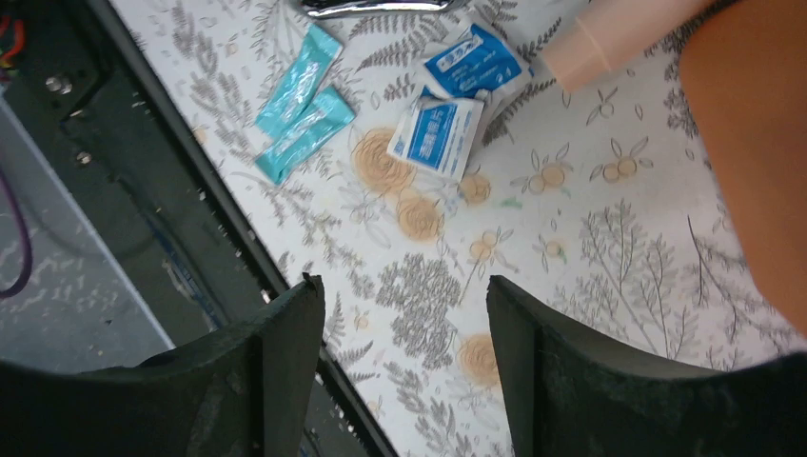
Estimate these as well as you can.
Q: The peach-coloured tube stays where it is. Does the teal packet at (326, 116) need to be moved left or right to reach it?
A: right
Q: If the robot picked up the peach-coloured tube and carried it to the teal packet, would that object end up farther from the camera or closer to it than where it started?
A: farther
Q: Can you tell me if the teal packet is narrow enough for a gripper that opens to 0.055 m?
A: yes
